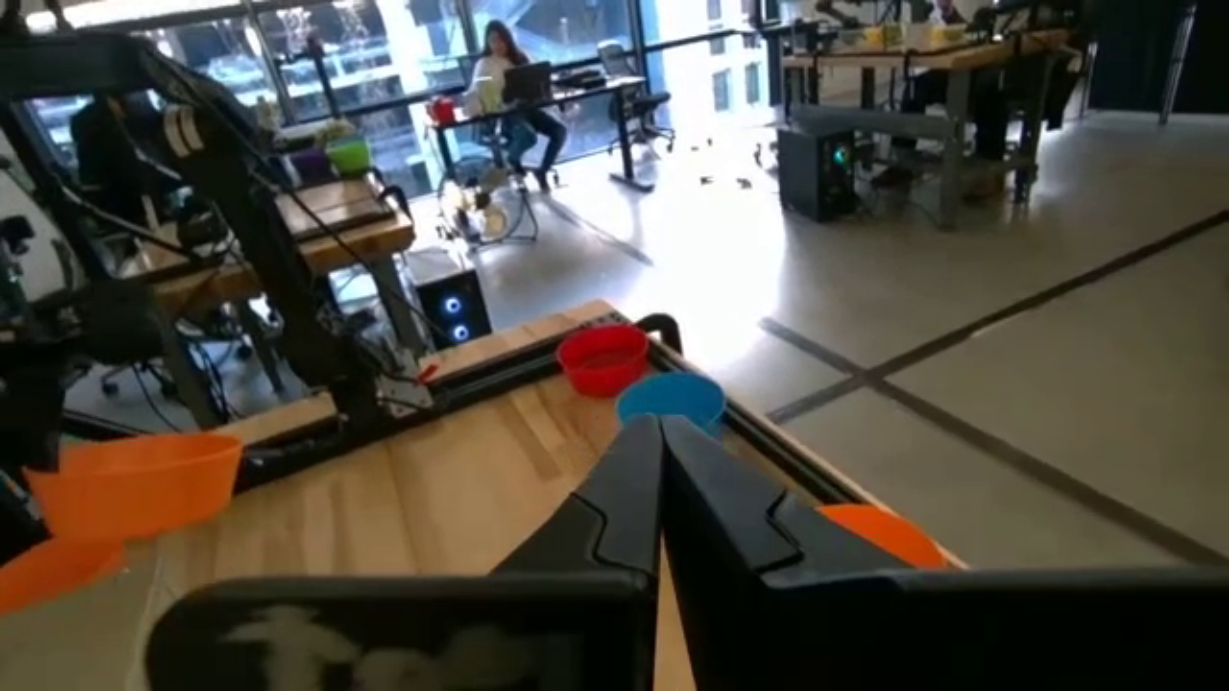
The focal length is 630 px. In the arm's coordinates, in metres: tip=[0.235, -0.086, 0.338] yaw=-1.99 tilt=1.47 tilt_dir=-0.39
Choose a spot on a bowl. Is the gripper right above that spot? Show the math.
Bowl: at (146, 478)
Spot straight below the gripper: below the picture
Gap right in the picture ≈ -0.332 m
Gap up in the picture ≈ 0.214 m
Picture right, in the arm's axes = (cos(yaw), sin(yaw)) = (cos(-1.99), sin(-1.99)) = (-0.407, -0.913)
Picture up, in the arm's axes = (-sin(yaw), cos(yaw)) = (0.913, -0.407)
Move = gap right × picture right + gap up × picture up = -0.332 × (-0.407, -0.913) + 0.214 × (0.913, -0.407) = (0.331, 0.216) m
Target = tip + move = (0.235, -0.086) + (0.331, 0.216) = (0.566, 0.130) m
Distance to move = √(0.331² + 0.216²) = 0.395 m
Lined up (within 0.02 m)? 0.395 ≥ 0.02, so no
